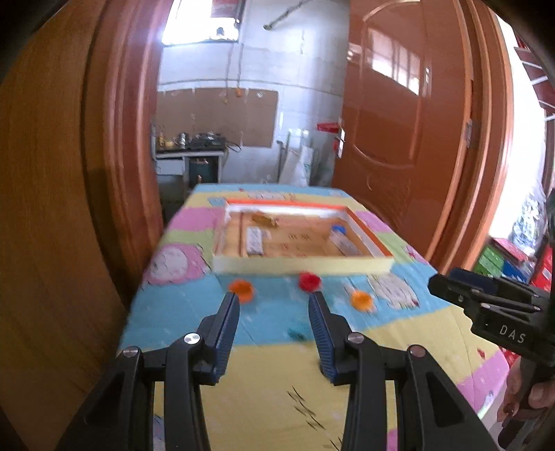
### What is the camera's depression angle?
26°.

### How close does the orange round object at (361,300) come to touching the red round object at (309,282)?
0.046m.

